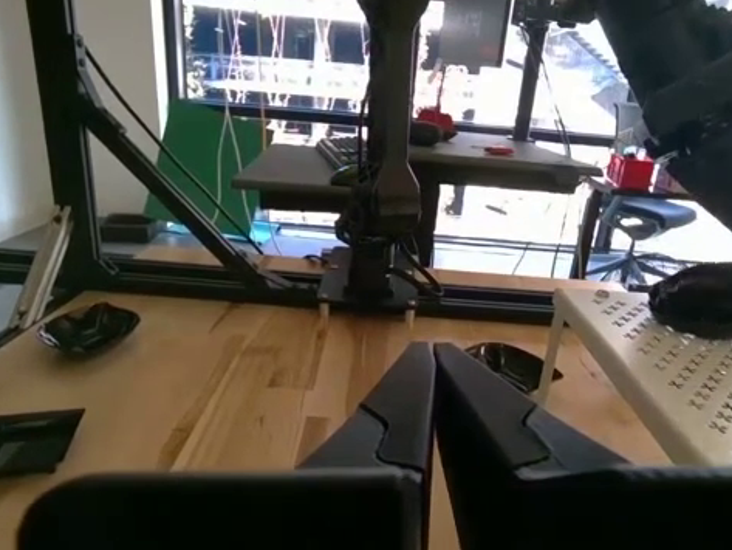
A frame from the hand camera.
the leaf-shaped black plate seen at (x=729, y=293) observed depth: 0.28m
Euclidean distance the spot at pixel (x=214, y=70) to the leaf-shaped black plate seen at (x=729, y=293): 3.48m
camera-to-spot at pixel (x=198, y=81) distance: 3.30m
